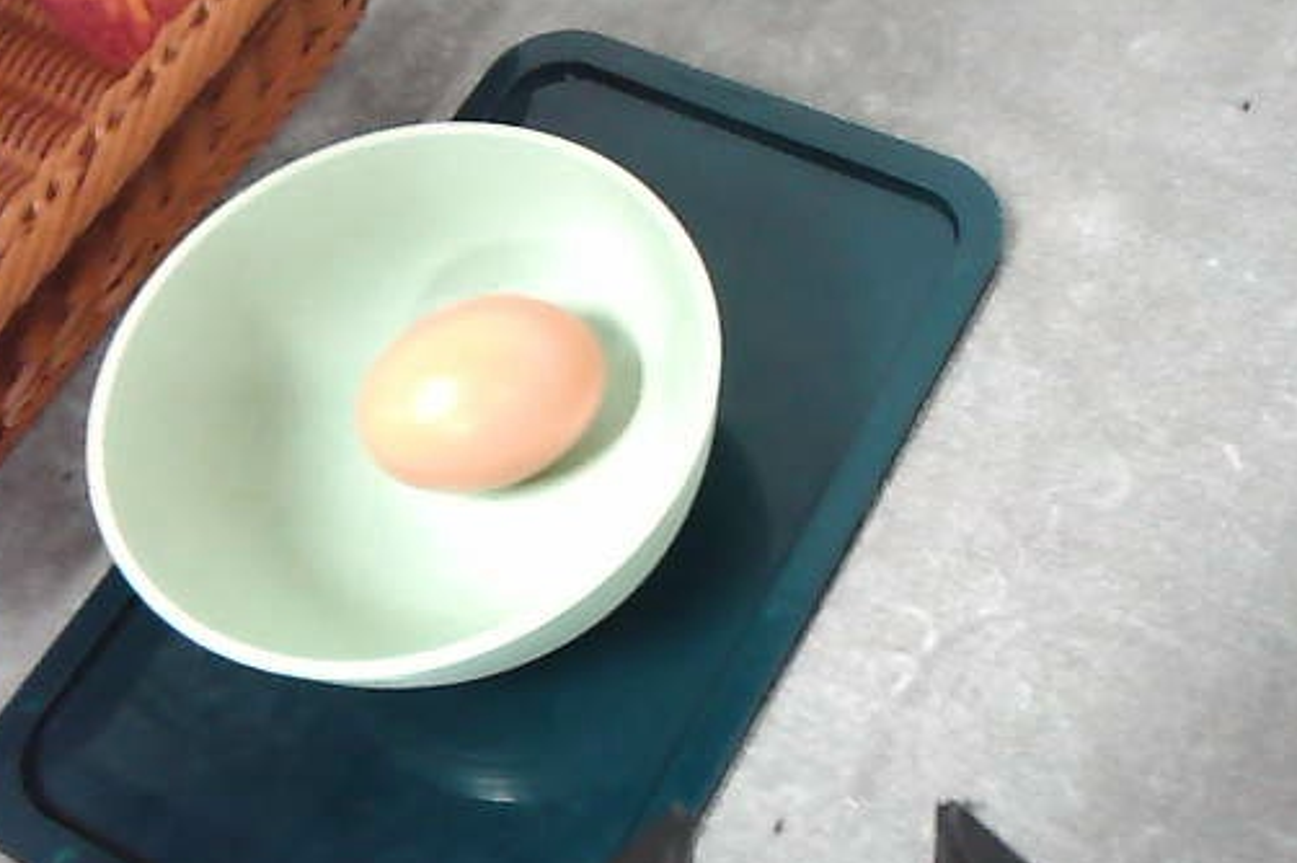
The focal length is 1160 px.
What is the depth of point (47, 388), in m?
0.319
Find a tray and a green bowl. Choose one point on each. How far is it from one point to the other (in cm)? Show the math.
Tray: pixel (815, 388), depth ≈ 30.6 cm
Green bowl: pixel (300, 543), depth ≈ 28.1 cm
Gap across the image ≈ 13.0 cm
Depth gap = 30.6 - 28.1 = 2.5 cm
Total distance = √(gap across the image² + depth gap²) = √(13.0² + 2.5²) = 13.2 cm
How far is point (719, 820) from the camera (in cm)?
27.0
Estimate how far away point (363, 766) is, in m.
0.277
